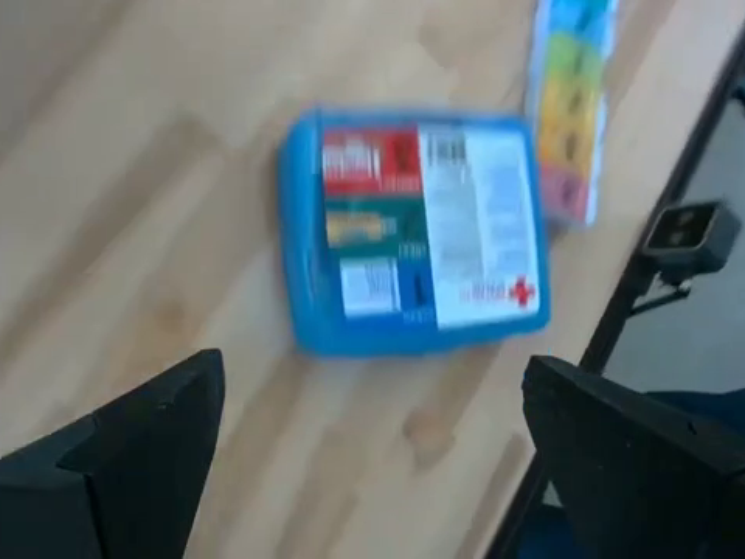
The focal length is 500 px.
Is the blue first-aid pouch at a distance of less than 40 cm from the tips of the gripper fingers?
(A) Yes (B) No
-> (A) Yes
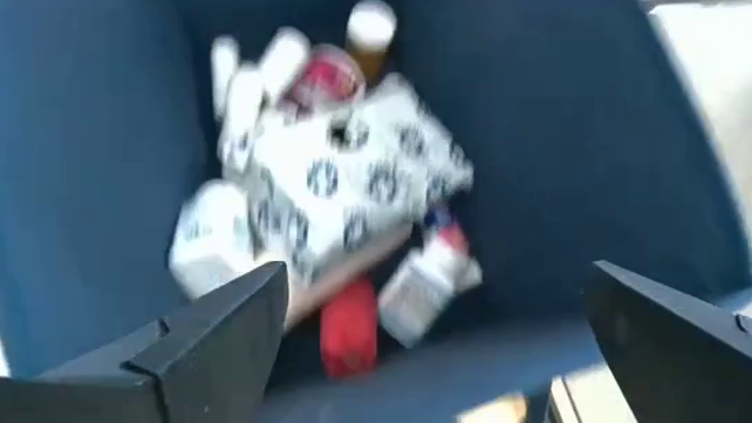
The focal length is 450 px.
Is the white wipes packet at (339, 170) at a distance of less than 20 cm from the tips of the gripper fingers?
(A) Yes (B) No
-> (B) No
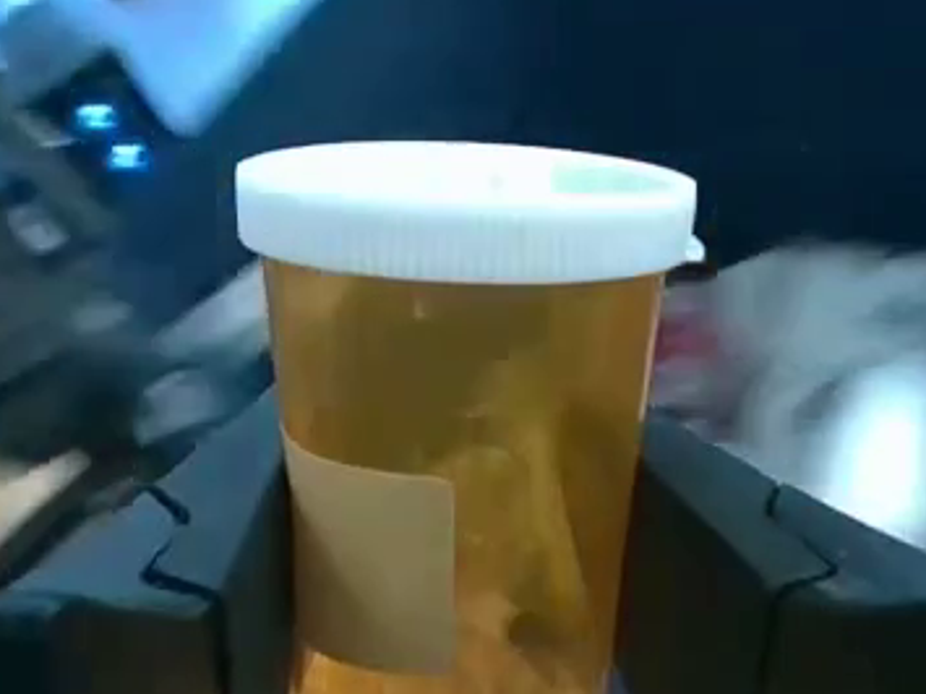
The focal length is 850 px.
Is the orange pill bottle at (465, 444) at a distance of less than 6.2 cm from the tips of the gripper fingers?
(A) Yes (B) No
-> (A) Yes
